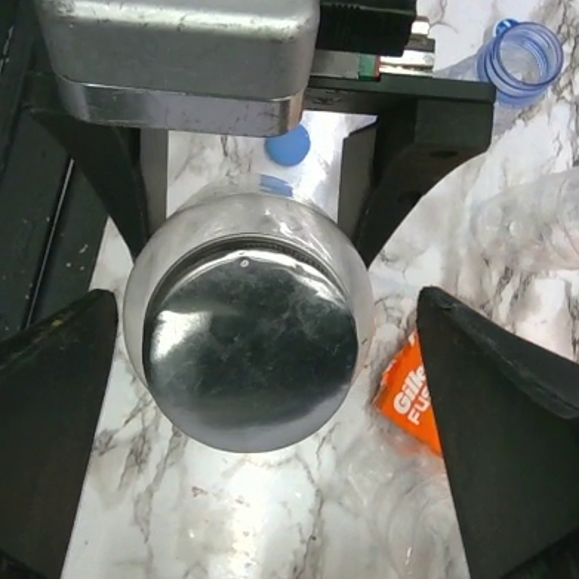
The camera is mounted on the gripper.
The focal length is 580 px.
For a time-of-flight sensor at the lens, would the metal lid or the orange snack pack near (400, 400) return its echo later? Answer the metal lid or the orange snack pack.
the orange snack pack

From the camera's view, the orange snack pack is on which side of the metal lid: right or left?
right

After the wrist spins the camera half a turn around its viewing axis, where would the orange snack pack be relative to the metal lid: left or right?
left

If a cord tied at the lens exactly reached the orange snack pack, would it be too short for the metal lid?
no

